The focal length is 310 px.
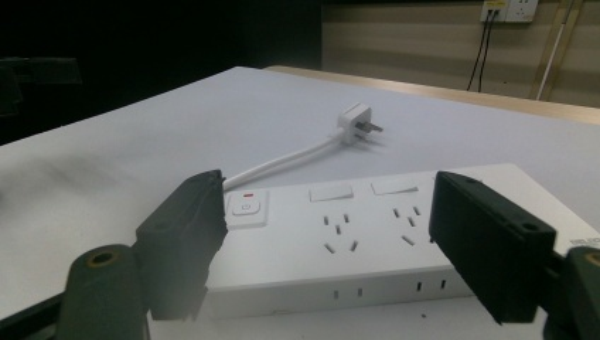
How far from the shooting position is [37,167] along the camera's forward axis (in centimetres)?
33.8

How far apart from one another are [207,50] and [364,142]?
2.740ft

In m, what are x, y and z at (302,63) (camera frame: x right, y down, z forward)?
(0.012, -0.490, 1.416)

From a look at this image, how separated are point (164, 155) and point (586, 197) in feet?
1.238

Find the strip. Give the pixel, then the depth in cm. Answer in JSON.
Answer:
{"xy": [368, 227], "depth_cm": 18.3}

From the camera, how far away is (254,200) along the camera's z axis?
0.212 m

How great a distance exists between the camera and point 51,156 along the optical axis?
360 millimetres

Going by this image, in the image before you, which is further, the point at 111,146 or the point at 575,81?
the point at 575,81

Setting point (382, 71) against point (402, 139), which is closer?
point (402, 139)

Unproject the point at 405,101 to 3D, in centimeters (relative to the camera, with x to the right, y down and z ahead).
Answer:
(14.0, -9.0, 40.5)

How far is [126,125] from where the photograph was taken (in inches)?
16.67

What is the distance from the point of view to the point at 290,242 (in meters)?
0.178

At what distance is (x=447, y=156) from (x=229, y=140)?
9.02 inches

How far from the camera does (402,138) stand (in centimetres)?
32.2

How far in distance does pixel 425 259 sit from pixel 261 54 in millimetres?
1159

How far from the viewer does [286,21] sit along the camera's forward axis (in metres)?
1.263

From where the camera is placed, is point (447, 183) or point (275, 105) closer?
point (447, 183)

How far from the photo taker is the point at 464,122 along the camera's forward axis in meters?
0.337
